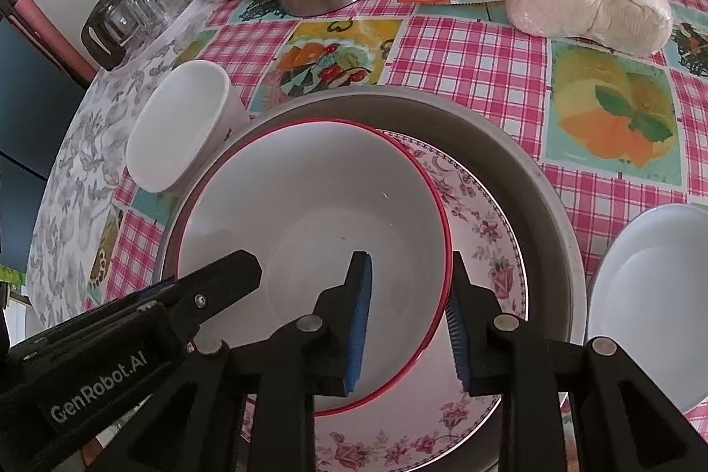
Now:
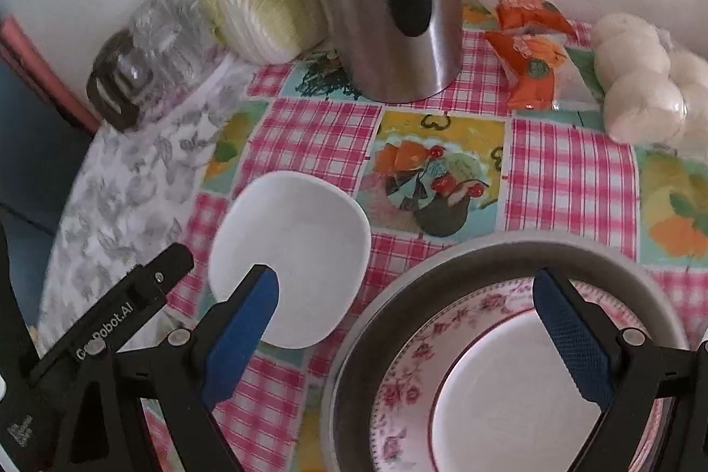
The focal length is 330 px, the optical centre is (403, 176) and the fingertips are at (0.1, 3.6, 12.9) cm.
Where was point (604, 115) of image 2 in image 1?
[505, 2]
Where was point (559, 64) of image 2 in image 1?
out of view
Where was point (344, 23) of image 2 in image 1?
out of view
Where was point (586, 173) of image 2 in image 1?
[482, 59]
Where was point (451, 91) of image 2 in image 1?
[362, 1]
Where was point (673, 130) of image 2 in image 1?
[590, 14]
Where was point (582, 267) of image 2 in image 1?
[428, 130]
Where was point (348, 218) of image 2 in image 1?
[219, 90]
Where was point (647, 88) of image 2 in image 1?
out of view
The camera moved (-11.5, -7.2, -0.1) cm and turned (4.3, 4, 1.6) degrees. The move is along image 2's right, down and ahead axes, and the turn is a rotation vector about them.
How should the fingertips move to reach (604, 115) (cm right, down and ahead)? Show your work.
Match in image 1: (505, 2)
Lens distortion: too large to triangulate
Depth by eye ≈ 25.0 cm
Right of the camera ≈ 17.9 cm
Down from the camera ≈ -5.4 cm
From the fingertips = (right, down, depth) - fingertips = (17.9, -5.4, 25.0) - (0.1, 3.6, 12.9) = (17.8, -9.0, 12.1) cm
Would the fingertips close on that exact spot? no
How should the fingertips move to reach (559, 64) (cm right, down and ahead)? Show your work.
Match in image 1: out of view, so can't triangulate
Depth by eye ≈ 25.8 cm
Right of the camera ≈ 13.8 cm
Down from the camera ≈ -9.9 cm
From the fingertips = (right, down, depth) - fingertips = (13.8, -9.9, 25.8) - (0.1, 3.6, 12.9) = (13.7, -13.5, 12.9) cm
Would the fingertips close on that exact spot? no
